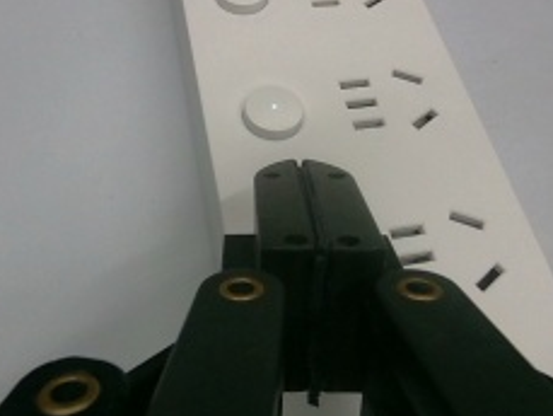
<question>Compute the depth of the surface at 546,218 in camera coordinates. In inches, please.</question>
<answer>6.3 inches.</answer>
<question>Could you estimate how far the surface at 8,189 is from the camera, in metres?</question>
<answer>Estimated at 0.152 metres.</answer>
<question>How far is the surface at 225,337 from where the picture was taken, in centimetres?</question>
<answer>Somewhere near 6.5 centimetres.</answer>
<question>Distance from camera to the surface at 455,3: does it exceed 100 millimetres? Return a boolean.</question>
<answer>True</answer>
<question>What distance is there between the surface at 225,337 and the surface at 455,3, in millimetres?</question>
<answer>It's about 185 millimetres.</answer>
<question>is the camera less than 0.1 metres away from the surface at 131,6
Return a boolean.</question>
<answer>False</answer>
